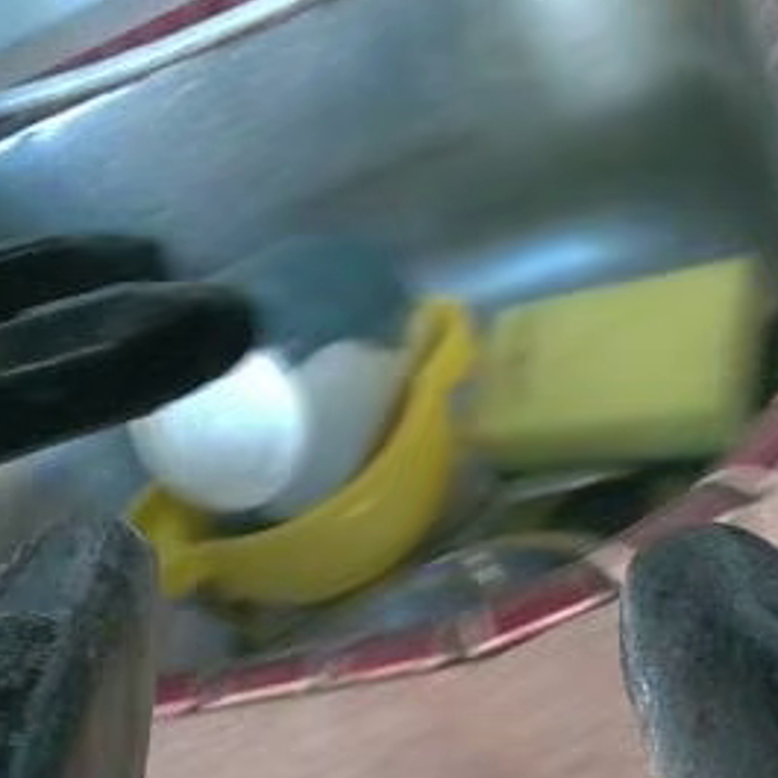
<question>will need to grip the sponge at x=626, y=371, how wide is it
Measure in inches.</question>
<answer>~3.8 in.</answer>
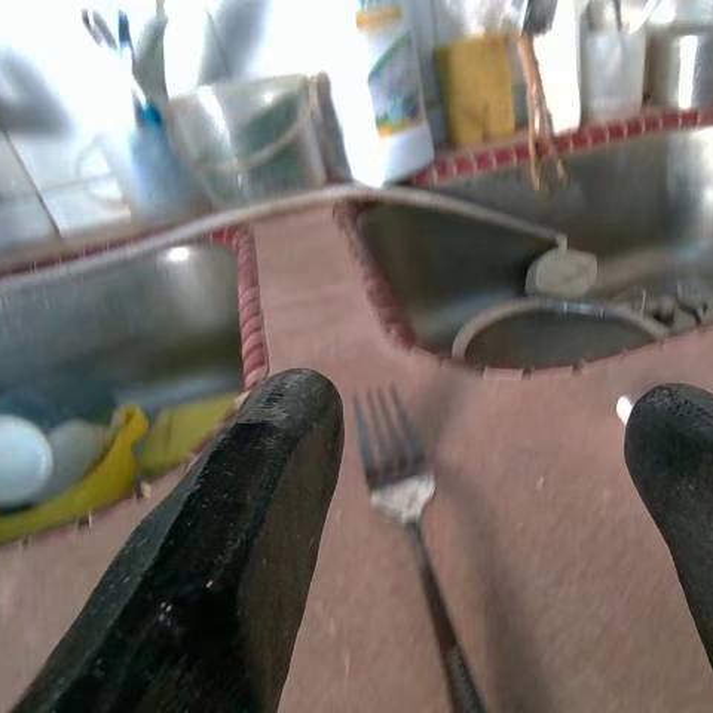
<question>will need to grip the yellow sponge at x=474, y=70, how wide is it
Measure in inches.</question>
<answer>~2.6 in.</answer>
